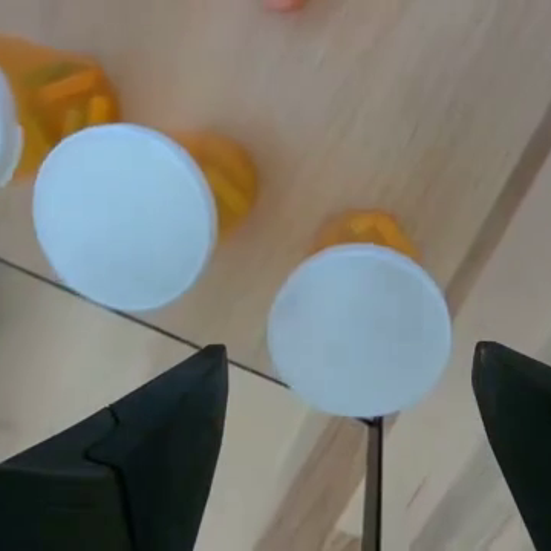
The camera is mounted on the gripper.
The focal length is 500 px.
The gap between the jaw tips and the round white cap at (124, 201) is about 0.065 m.
